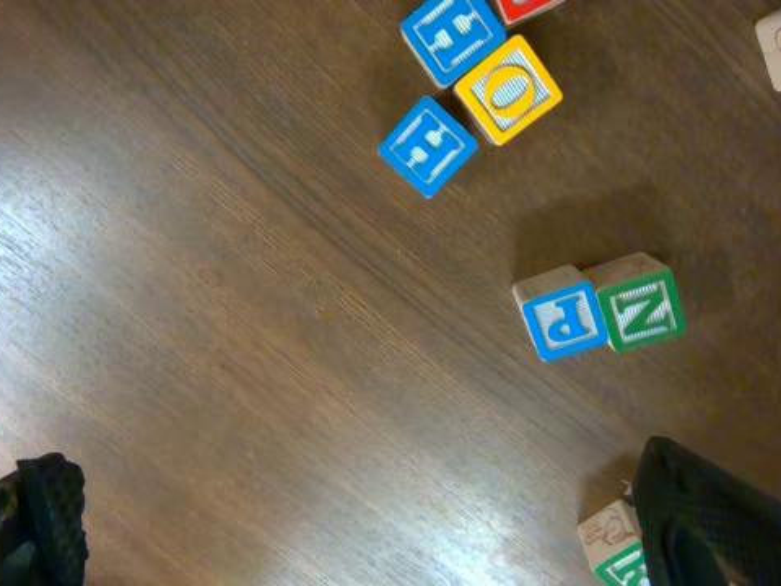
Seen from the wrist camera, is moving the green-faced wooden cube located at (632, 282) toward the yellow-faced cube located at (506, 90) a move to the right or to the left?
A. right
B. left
B.
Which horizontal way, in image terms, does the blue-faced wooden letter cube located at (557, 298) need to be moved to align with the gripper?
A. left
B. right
A.
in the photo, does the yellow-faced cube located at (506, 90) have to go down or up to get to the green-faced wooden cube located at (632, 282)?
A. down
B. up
A.
